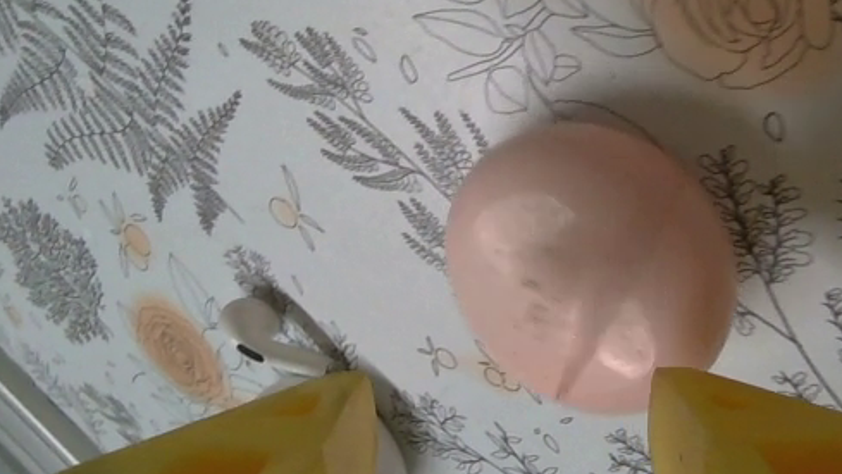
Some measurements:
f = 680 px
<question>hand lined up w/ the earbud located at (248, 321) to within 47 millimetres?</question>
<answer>No.</answer>
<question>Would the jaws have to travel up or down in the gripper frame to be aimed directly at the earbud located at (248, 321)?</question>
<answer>down</answer>
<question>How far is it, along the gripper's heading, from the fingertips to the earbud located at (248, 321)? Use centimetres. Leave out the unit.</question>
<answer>6.8</answer>
